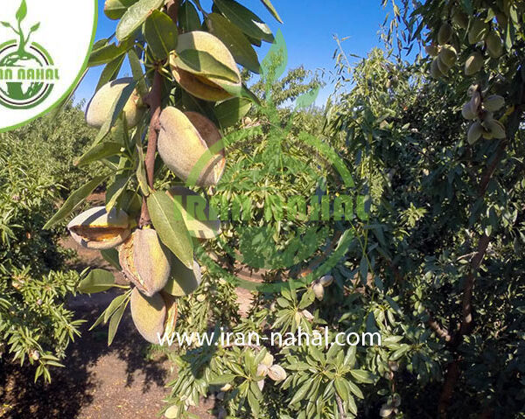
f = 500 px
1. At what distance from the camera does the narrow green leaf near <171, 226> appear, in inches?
11.6 inches.
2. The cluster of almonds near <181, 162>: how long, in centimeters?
19.5 centimeters.
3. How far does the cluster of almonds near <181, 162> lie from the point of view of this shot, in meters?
0.298 meters.
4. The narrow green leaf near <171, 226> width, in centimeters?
1.7 centimeters.
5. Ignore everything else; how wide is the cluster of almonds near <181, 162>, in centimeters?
10.5 centimeters.
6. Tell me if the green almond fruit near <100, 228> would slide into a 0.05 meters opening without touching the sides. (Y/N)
Y.
